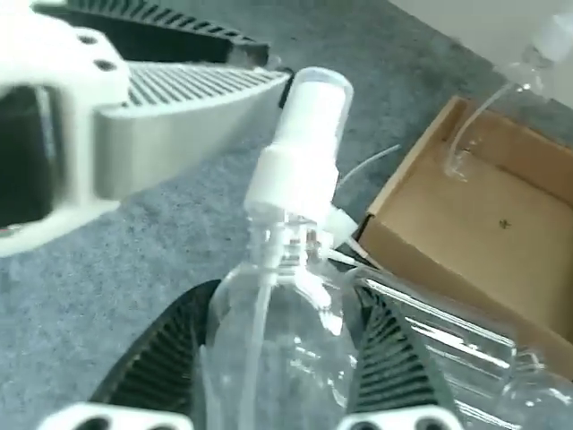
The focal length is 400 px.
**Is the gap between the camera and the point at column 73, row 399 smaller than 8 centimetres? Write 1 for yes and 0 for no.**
0

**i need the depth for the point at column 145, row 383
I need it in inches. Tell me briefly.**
The distance between the lens and the point at column 145, row 383 is 3.2 inches.

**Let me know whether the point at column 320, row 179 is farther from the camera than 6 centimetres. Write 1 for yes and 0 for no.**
1

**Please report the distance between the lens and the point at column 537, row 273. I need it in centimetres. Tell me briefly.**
In this image, the depth of the point at column 537, row 273 is roughly 28.1 centimetres.

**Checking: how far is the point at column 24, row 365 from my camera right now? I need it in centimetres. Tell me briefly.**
In this image, the depth of the point at column 24, row 365 is roughly 20.7 centimetres.

